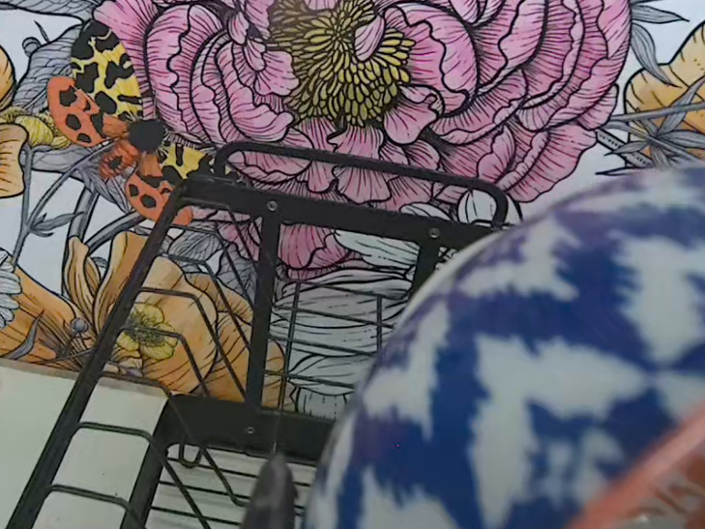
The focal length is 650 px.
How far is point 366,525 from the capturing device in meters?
0.072

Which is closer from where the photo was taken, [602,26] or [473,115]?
[602,26]

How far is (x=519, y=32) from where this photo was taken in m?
0.391

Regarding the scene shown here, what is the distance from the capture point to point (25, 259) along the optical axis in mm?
525

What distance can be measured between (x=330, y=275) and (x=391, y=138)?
0.120 meters

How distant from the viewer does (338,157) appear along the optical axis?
1.476 ft

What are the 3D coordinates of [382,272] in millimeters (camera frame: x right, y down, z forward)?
(21, 1, 506)

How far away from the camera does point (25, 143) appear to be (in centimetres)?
46.1

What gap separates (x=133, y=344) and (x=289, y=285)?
0.153m

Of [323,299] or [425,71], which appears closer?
[425,71]

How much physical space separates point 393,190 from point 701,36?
214mm

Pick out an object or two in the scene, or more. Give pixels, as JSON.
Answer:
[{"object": "blue-and-white bowl", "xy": [575, 393]}]

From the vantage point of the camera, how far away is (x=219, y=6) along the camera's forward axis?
15.43 inches

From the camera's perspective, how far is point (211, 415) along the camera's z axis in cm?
49.6

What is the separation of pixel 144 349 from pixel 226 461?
0.387ft

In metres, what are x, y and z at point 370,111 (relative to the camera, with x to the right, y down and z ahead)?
(0.011, -0.098, 0.429)

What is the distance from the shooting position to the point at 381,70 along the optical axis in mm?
411
